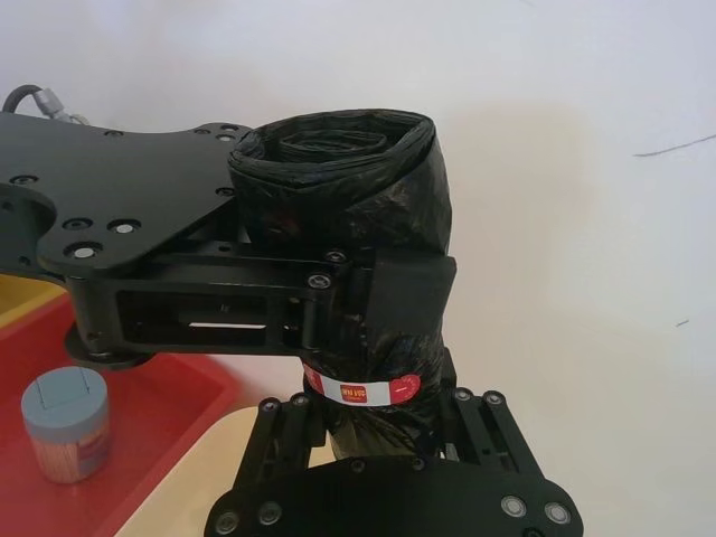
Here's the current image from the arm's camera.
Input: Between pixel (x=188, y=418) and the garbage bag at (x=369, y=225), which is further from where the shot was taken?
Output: Pixel (x=188, y=418).
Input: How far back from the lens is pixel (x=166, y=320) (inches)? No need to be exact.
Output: 4 in.
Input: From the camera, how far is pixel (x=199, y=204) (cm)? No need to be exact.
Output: 11 cm.
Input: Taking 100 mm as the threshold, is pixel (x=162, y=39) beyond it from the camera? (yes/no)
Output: Yes.
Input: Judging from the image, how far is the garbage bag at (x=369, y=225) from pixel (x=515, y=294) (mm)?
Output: 175 mm.
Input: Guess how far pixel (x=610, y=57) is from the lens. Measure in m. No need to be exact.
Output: 0.18 m.
